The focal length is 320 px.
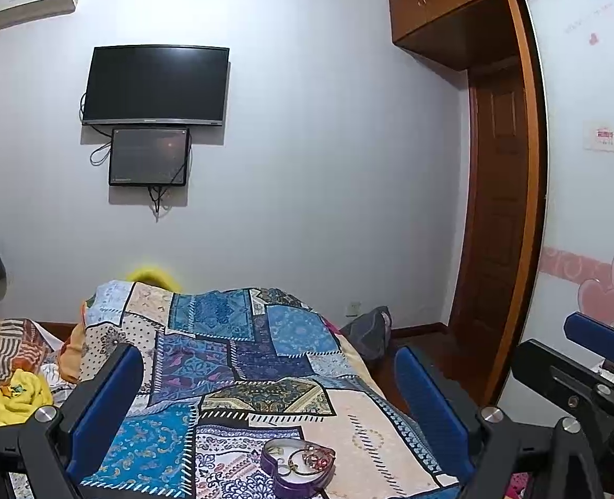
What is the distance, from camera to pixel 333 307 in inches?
77.03

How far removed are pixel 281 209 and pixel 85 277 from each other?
3.681 feet

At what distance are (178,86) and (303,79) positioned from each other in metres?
0.686

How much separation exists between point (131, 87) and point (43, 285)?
1145 mm

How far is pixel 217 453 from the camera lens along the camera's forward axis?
37.4 centimetres

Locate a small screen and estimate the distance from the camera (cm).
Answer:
(150, 156), 134.6 cm

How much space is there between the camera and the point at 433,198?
6.836 feet

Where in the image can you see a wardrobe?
(603,182)

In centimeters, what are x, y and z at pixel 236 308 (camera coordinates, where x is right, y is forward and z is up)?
(-21.9, 97.2, -18.5)

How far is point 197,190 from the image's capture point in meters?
1.534

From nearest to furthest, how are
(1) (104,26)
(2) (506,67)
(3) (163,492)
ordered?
(3) (163,492) < (1) (104,26) < (2) (506,67)

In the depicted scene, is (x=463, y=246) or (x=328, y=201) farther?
(x=463, y=246)

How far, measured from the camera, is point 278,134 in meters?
1.630

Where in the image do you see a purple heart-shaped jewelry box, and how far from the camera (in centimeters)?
(297,468), 34.7 centimeters

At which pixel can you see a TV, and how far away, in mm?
(156, 86), 1289 mm

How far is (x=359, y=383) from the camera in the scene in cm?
69.3

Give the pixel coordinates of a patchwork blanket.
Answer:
(248,381)

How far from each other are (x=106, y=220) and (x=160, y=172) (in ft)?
1.247

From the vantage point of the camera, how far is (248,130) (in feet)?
5.154

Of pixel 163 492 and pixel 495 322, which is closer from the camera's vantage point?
pixel 163 492

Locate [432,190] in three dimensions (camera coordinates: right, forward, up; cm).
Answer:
(87.0, 206.9, 40.2)

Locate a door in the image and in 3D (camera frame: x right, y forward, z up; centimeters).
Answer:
(496,235), at (124.2, 183.4, 9.9)

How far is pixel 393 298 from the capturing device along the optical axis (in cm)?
211.7
